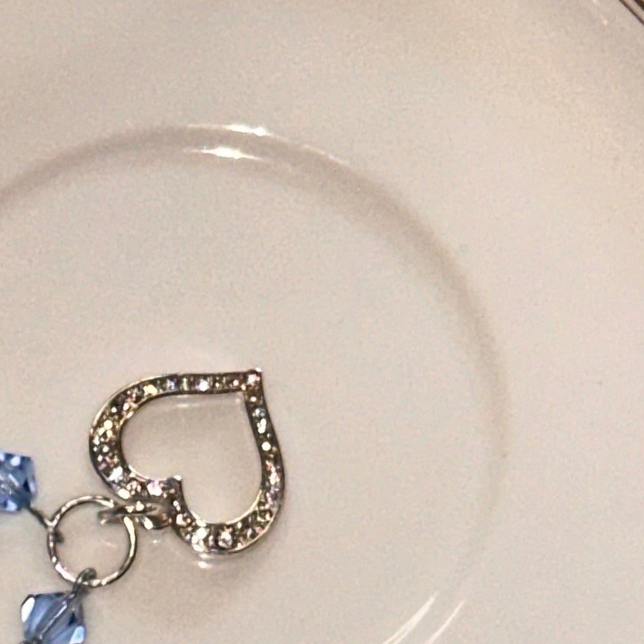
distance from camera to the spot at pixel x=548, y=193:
30.5 centimeters
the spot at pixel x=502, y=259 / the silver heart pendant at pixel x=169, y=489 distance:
3.8 centimeters
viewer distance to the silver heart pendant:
30.3 centimeters
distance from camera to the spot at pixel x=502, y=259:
30.4 centimeters
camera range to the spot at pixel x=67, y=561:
30.5 centimeters
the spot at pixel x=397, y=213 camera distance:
30.7 centimeters
